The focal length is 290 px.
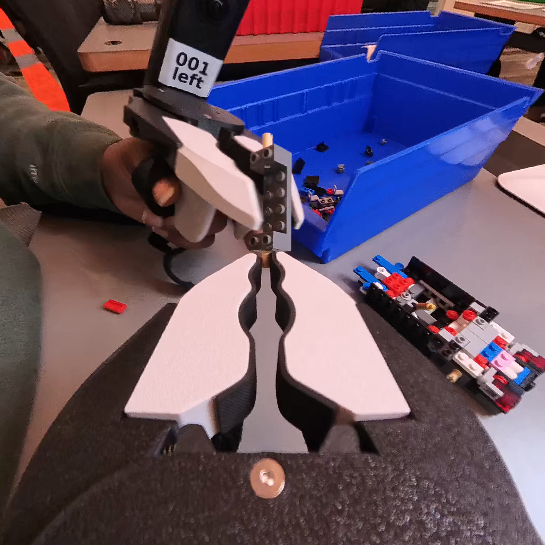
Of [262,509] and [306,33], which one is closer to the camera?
[262,509]

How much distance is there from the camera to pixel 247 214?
135mm

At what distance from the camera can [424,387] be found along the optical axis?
0.228 ft

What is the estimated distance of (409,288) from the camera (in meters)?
0.241

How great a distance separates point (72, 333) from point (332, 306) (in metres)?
0.219

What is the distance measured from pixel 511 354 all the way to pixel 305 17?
2.637 feet

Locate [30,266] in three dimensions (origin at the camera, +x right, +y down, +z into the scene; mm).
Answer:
(-215, -5, 254)

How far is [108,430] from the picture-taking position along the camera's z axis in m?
0.059

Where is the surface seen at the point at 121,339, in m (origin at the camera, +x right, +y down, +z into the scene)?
(-0.115, 0.051, 0.219)

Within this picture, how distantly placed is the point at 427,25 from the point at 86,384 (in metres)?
0.941

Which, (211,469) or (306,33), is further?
(306,33)

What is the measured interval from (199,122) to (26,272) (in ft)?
0.648

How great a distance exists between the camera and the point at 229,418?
7.1 centimetres

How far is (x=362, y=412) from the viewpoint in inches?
2.51

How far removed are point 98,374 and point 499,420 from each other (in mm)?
231

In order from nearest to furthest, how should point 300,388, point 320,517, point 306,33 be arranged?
point 320,517, point 300,388, point 306,33

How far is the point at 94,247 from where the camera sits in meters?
0.287

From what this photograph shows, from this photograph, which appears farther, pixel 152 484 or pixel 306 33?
pixel 306 33

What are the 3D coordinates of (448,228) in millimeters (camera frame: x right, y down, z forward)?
(188, -46, 314)

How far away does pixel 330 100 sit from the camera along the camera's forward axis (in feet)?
1.325

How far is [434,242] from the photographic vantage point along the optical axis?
299 millimetres

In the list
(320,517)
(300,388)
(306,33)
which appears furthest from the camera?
(306,33)

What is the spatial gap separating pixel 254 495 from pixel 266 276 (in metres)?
0.218
